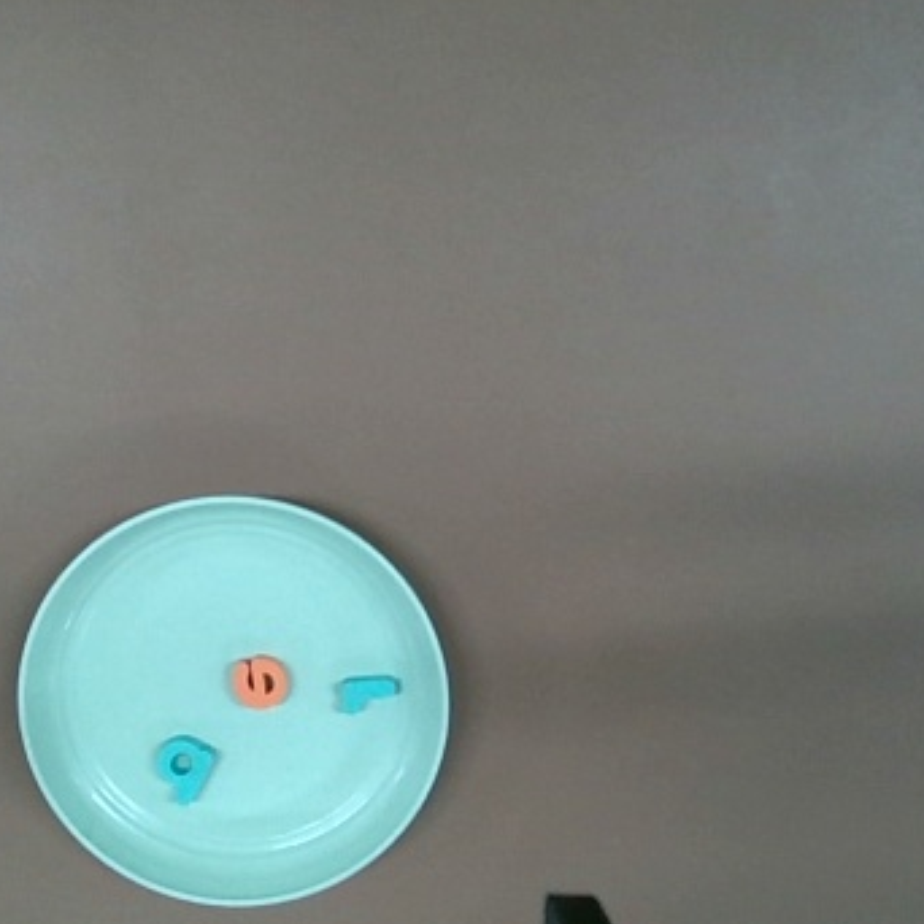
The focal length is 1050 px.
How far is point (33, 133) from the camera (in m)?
0.458
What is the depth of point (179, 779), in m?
0.503
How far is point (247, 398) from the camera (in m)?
0.477
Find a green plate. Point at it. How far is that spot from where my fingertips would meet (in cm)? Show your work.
Where the fingertips would meet: at (246, 917), depth ≈ 16.4 cm
Green plate: at (220, 801), depth ≈ 51.1 cm
Forward = object depth - fingertip depth = 51.1 - 16.4 = 34.7 cm
Right of the fingertips ≈ -3.5 cm
Down from the fingertips ≈ 6.9 cm
Distance = √(forward² + right² + down²) = √(34.7² + (-3.5)² + 6.9²) = 35.6 cm
